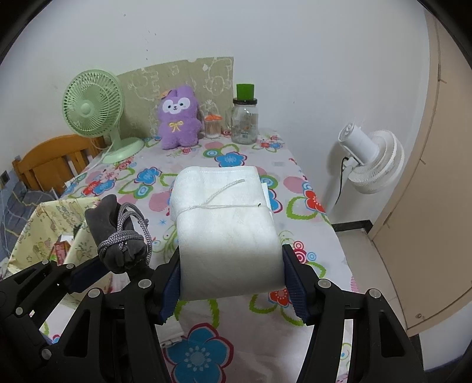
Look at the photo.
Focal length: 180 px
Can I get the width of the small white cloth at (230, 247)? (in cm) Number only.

6.1

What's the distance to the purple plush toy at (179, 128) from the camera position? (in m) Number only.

0.500

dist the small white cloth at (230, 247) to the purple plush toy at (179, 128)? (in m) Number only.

0.497

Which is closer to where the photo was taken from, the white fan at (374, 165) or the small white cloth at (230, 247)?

small white cloth

